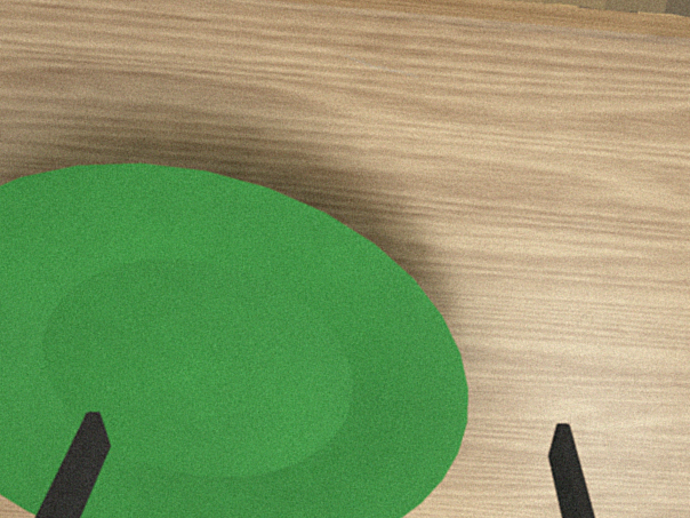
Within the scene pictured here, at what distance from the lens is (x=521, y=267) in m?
0.256

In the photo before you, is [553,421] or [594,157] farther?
[553,421]

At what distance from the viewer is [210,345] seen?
287 millimetres

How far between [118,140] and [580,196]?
166 millimetres

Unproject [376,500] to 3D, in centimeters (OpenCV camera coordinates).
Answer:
(1.6, 11.8, 32.3)

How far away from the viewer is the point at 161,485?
1.120 ft

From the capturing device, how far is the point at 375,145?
231 millimetres

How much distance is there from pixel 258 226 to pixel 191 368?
0.091 meters

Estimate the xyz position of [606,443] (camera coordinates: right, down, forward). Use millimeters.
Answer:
(127, 90, 314)

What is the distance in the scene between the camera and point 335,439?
31.7cm

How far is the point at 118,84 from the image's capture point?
0.225m

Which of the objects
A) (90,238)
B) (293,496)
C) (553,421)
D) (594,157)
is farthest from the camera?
(293,496)

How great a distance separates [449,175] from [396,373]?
91mm

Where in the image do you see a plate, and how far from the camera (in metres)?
(183, 353), 0.291 metres

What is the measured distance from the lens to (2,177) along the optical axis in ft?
0.820

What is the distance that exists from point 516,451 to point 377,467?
0.070 m

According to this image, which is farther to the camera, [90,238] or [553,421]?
[553,421]

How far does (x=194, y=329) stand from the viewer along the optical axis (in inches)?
11.11
